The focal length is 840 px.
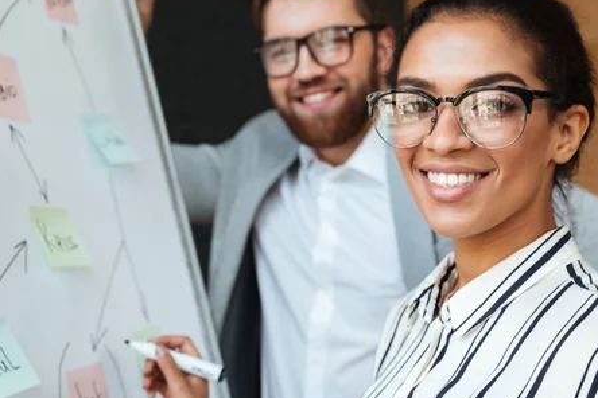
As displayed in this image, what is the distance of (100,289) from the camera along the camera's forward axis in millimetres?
1088

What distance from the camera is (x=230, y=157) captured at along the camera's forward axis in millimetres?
1679

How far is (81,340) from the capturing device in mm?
1038

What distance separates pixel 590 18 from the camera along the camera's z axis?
2491 mm

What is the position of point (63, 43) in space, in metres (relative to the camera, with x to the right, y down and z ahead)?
(-0.32, -0.21, 1.13)

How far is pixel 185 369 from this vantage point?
110cm

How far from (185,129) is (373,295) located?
2.30ft

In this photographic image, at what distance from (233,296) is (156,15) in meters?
0.72

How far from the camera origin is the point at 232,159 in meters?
1.67

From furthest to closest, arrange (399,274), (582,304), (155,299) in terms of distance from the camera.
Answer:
(399,274)
(155,299)
(582,304)

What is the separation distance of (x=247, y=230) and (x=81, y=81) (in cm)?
49

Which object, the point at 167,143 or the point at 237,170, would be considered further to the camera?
the point at 237,170

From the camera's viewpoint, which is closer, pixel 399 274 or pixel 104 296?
pixel 104 296

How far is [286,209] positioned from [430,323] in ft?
2.09

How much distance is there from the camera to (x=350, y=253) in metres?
1.53

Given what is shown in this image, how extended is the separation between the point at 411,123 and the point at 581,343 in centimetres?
29

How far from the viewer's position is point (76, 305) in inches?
40.8

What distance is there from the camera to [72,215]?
1.07 metres

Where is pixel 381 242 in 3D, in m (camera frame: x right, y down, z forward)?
(0.15, 0.08, 1.53)

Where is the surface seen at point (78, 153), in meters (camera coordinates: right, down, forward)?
(-0.29, -0.06, 1.11)

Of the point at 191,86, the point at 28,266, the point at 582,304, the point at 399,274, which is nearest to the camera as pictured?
the point at 582,304

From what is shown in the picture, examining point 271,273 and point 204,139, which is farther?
point 204,139

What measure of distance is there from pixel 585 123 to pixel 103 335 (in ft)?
2.10
